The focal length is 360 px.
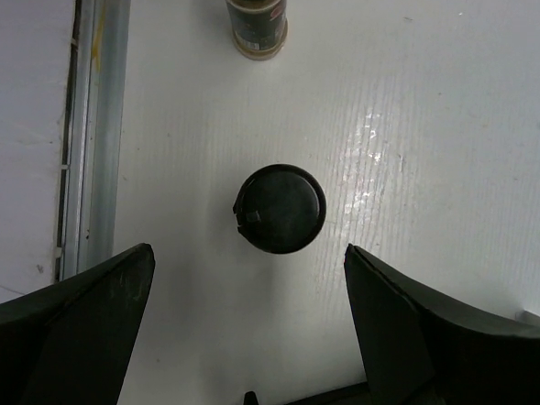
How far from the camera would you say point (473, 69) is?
26.1 cm

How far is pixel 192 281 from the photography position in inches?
10.48

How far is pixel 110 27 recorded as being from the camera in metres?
0.27

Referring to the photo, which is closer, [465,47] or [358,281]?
[358,281]

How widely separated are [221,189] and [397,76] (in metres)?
0.15

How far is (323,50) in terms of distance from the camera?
0.861 feet

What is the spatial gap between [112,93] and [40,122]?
5.6 centimetres

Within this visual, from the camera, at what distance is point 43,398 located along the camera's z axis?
74 millimetres

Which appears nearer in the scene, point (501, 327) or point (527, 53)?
point (501, 327)

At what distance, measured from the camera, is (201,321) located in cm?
26.7

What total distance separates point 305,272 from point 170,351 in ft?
0.39

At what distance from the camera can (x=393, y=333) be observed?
3.77 inches

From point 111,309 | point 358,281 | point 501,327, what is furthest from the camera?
point 358,281

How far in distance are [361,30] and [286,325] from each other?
0.22 metres

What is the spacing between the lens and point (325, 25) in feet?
0.86

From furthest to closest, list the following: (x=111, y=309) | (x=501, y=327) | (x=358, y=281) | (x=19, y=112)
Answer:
(x=19, y=112)
(x=358, y=281)
(x=111, y=309)
(x=501, y=327)

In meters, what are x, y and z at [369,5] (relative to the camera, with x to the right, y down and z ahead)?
(0.072, -0.142, 0.261)

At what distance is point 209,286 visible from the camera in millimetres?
266

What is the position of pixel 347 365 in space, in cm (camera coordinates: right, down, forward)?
(5.8, 12.2, 26.6)

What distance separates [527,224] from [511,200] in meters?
0.02

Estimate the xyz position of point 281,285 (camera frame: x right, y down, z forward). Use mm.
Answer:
(9, 62, 265)

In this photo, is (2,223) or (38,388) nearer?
(38,388)

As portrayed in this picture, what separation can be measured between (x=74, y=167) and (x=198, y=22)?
141 millimetres
